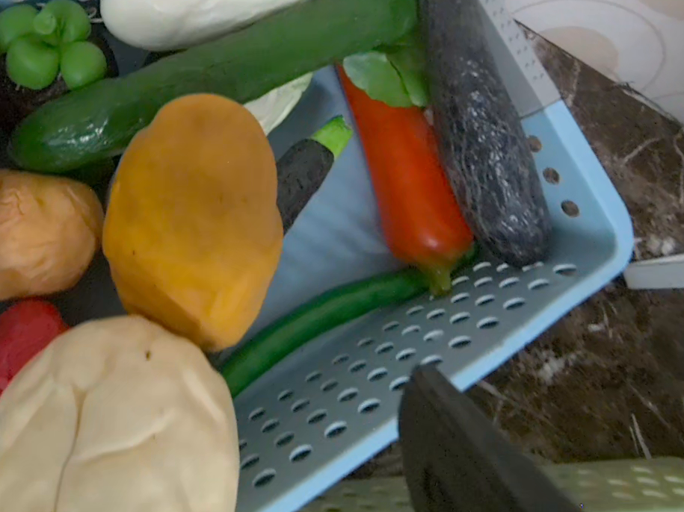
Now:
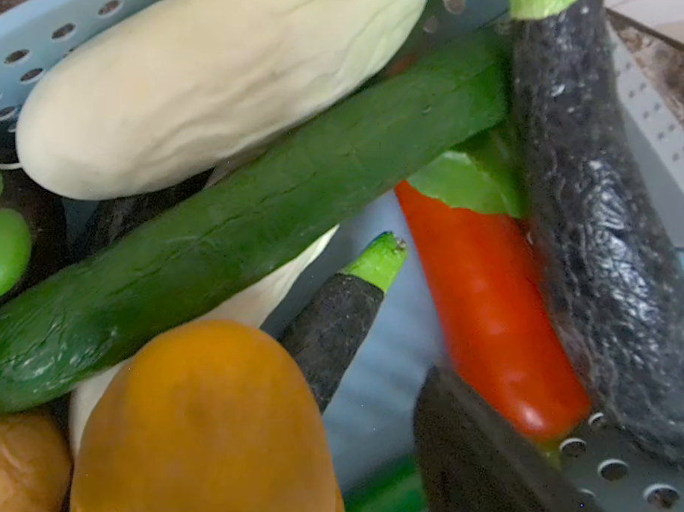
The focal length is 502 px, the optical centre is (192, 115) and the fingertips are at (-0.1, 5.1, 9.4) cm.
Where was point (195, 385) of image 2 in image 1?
[199, 107]
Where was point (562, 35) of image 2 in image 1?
out of view
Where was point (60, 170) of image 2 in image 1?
[133, 13]
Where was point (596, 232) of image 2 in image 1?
[464, 86]
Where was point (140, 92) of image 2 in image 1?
out of view
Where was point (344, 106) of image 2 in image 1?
out of view
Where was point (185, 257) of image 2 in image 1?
[192, 80]
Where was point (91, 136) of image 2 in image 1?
out of view
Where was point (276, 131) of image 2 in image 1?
[274, 8]
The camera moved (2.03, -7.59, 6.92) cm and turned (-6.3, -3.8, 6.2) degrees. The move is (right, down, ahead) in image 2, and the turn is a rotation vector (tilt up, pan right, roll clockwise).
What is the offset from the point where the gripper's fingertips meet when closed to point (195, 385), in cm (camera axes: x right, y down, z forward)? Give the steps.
In image 1: (199, 107)
Lens distortion: small
Corrected for the turn = (199, 107) rotated by (6.3, 3.8, -6.2) degrees = (229, 49)
Shift in y = 49 - 385 = -336 px
Pixels from centre = 49 - 115 = -66 px
Depth = (focal length * move down - pixels from centre * move ahead) / shift = (502 * (-7.59) - (-66) * 6.92) / (-336) = (-3810.18 - (-456.72)) / (-336) = -3353.46 / (-336) = 10.0 cm
Right of the camera: about 0.1 cm
Down from the camera: about 5.0 cm
Offset = (right, down, depth) - fingertips = (0.1, 5.0, 10.0) - (-0.1, 5.1, 9.4) = (0.2, -0.1, 0.6) cm
Between the fingers? maybe
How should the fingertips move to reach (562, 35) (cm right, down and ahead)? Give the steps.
In image 1: out of view, so can't triangulate
Depth by eye: about 12.7 cm
Right of the camera = (x - centre x) * depth / focal length = (562 - 192) * 12.7 / 502 = 9.4 cm
Down from the camera = (y - centre y) * depth / focal length = (35 - 115) * 12.7 / 502 = -2.0 cm
Offset = (right, down, depth) - fingertips = (9.4, -2.0, 12.7) - (-0.1, 5.1, 9.4) = (9.5, -7.1, 3.3) cm
Between the fingers? no
